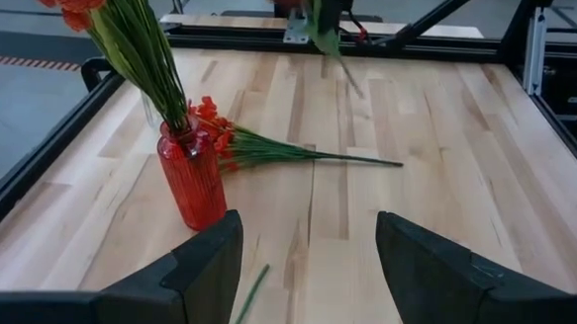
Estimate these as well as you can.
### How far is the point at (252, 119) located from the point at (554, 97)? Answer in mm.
The distance from the point at (252, 119) to the point at (554, 97) is 628 millimeters.

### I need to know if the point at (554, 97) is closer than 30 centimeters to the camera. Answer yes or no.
no

